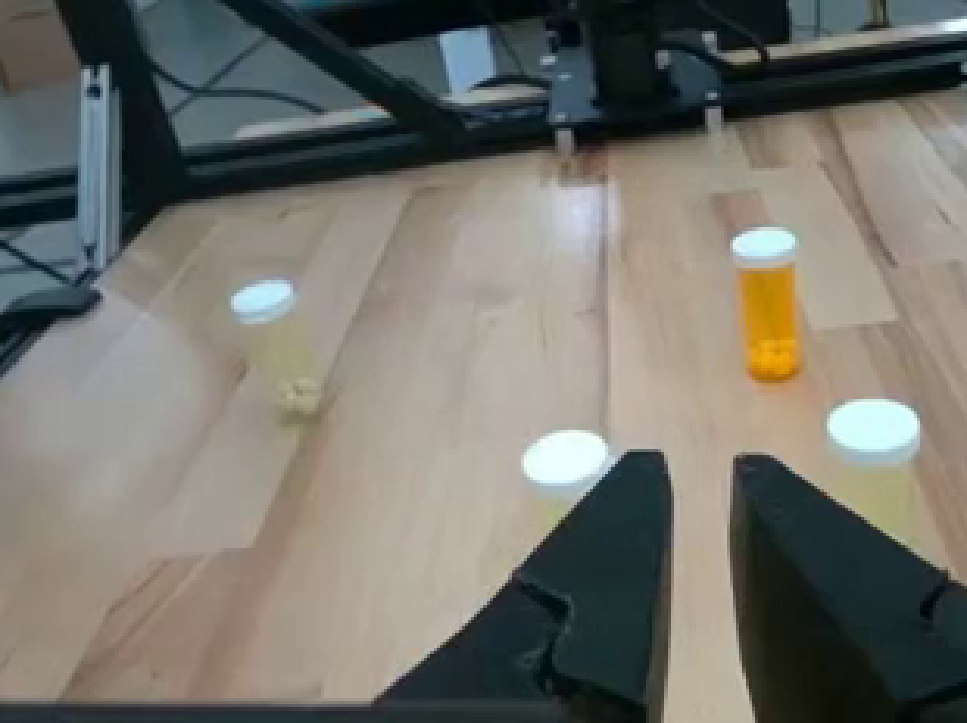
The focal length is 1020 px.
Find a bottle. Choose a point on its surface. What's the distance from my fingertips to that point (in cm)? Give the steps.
Where the fingertips would meet: at (719, 489), depth ≈ 10.9 cm
Bottle: at (263, 300), depth ≈ 43.2 cm
Forward = object depth - fingertip depth = 43.2 - 10.9 = 32.3 cm
Right of the fingertips ≈ -16.3 cm
Down from the fingertips ≈ -2.5 cm
Distance = √(forward² + right² + down²) = √(32.3² + (-16.3)² + (-2.5)²) = 36.3 cm
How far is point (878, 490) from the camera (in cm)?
29.3
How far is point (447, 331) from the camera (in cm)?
51.1
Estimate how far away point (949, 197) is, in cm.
56.4
